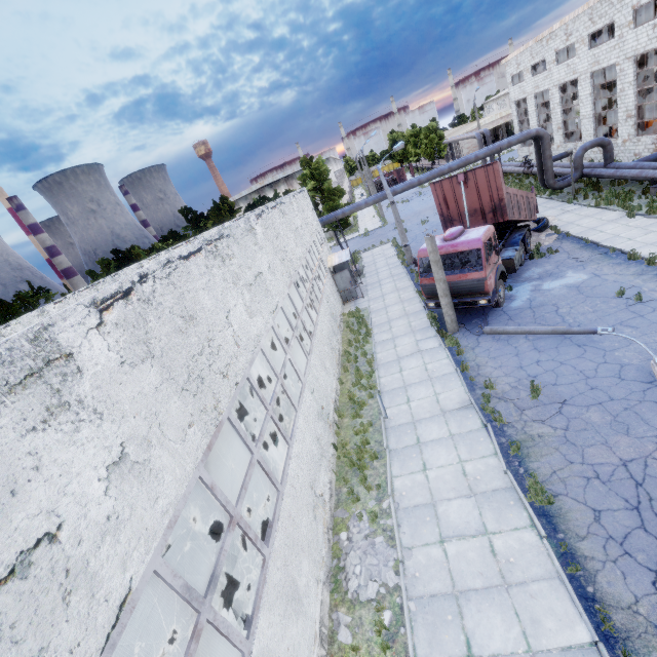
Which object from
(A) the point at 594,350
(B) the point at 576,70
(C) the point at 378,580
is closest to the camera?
(C) the point at 378,580

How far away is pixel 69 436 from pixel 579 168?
3077 centimetres

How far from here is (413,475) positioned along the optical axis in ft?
30.8

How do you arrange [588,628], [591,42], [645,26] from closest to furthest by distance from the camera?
[588,628]
[645,26]
[591,42]

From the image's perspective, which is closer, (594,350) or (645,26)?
(594,350)

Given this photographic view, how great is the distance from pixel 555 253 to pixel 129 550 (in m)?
20.9

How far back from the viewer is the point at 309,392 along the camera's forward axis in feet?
35.2

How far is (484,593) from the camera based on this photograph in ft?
21.4

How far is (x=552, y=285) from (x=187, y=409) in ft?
52.8

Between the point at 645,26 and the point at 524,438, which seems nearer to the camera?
the point at 524,438

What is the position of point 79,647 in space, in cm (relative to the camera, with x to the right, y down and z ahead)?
(-223, 285, 294)

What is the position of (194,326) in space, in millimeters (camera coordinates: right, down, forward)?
(-2468, -28, 6051)

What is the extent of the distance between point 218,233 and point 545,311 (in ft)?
42.5

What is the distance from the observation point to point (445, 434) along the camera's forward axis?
33.4 ft

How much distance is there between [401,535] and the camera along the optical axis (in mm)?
8109

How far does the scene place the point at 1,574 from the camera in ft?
8.60

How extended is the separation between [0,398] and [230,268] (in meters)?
5.68

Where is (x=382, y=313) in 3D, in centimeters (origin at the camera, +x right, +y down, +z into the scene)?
(319, -88, 1944)

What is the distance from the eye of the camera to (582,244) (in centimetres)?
1711

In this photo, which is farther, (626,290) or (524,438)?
(626,290)

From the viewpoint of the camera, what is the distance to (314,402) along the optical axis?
10867 millimetres

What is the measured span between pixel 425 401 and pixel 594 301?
7947mm

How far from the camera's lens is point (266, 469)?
22.5ft
